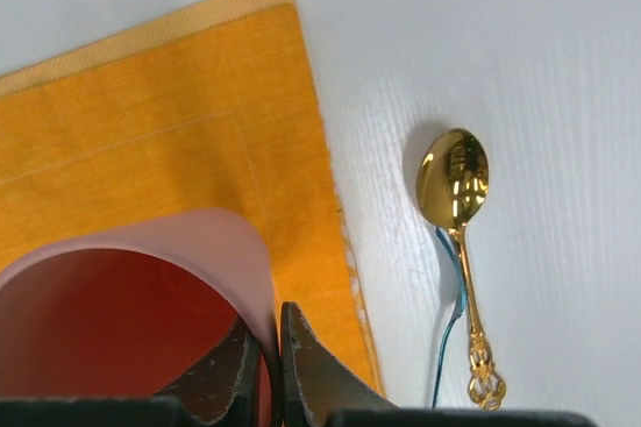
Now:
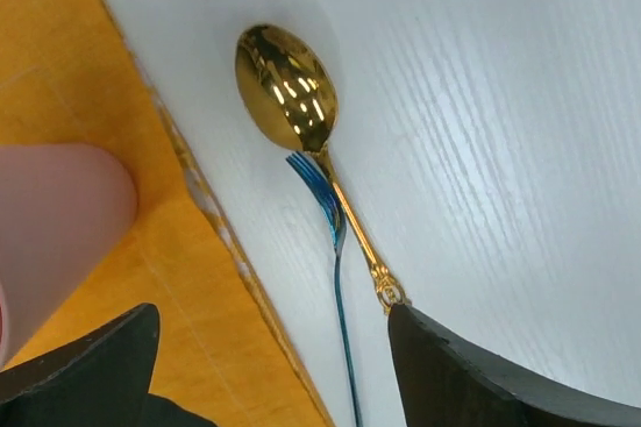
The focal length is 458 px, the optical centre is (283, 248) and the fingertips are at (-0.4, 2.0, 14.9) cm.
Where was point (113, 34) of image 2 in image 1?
[312, 101]
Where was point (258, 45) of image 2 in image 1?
[467, 157]
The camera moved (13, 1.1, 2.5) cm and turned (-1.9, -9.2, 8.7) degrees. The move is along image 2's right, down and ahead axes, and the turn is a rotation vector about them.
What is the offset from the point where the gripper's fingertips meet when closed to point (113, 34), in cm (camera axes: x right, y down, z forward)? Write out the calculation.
Same point in image 1: (312, 101)
Lens distortion: small
Corrected for the turn = (312, 101) rotated by (1.9, 9.2, -8.7) degrees = (363, 73)
Disparity in x = 363 - 113 = 250 px
Pixels from centre = 363 - 283 = 80 px
Depth = (focal length * move right - pixels from centre * move ahead) / disparity = (458 * 13 - 80 * 2.5) / 250 = (5954 - 200) / 250 = 5754 / 250 = 23.0 cm
Right of the camera ~ -8.7 cm
Down from the camera ~ -10.9 cm
Offset = (right, down, depth) - fingertips = (-8.7, -10.9, 23.0) - (-0.4, 2.0, 14.9) = (-8.3, -12.9, 8.1) cm
Would the fingertips close on that exact spot? no
